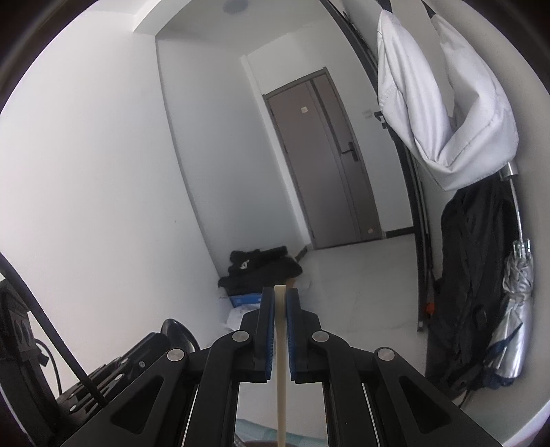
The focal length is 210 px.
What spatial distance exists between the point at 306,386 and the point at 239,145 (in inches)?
73.42

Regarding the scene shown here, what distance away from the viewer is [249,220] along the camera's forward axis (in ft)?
5.664

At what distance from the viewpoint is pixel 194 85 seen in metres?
1.324

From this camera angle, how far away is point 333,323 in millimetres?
1161

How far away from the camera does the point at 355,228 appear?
229.7 cm

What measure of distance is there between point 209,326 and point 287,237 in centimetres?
131.5

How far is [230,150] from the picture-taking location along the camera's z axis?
1.648 m

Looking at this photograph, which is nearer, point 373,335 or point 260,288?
point 373,335

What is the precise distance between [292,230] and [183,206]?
54.66 inches

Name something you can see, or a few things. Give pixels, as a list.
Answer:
- chopstick [280,344]

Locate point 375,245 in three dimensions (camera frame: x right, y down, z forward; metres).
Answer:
(0.998, 0.069, 2.077)

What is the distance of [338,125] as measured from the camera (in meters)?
1.966

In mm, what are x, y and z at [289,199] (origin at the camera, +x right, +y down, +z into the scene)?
(101, -455, 2422)

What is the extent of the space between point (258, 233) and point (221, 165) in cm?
65.0

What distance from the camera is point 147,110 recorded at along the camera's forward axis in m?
0.946

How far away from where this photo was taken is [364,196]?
2.125 m

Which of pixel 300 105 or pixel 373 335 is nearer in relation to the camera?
pixel 373 335

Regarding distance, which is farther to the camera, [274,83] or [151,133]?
[274,83]
